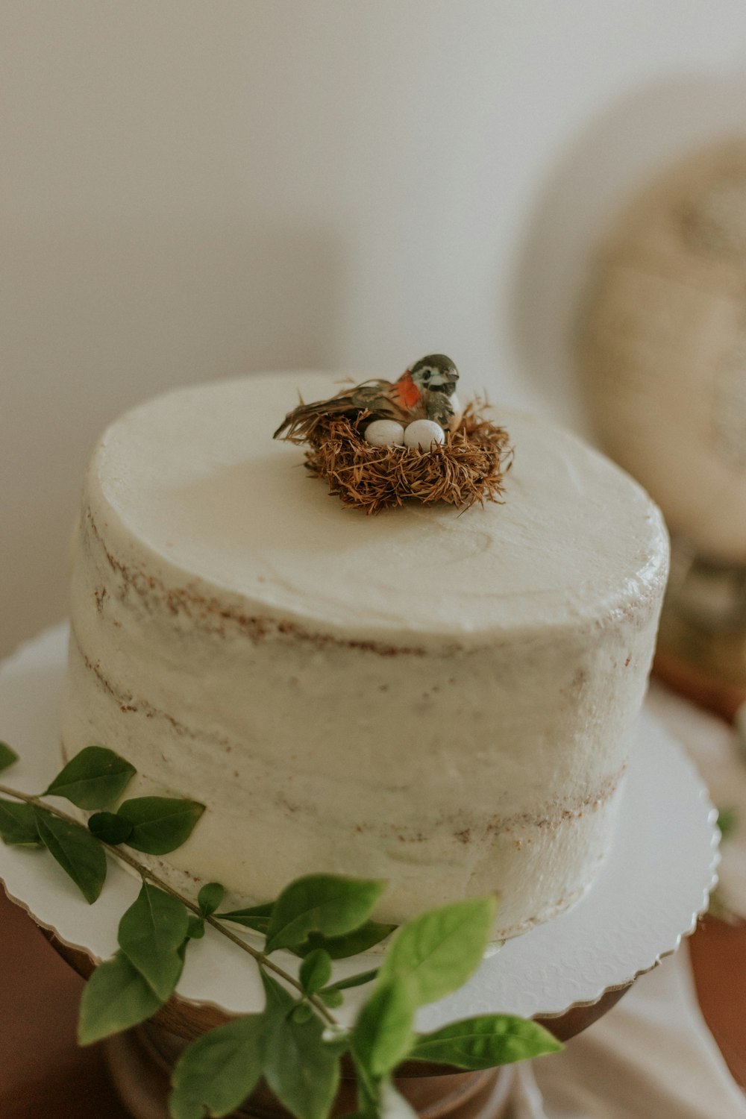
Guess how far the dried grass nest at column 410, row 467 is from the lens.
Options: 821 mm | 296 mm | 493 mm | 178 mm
493 mm

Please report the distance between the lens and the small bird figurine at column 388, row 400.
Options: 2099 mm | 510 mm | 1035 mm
510 mm

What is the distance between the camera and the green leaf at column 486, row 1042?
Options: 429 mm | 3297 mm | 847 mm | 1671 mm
429 mm

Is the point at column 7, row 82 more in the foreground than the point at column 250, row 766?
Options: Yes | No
No

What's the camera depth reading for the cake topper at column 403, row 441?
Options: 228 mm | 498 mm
498 mm

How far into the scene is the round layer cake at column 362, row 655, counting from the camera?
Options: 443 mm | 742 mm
443 mm

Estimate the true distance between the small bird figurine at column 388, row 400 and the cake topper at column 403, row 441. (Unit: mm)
19 mm

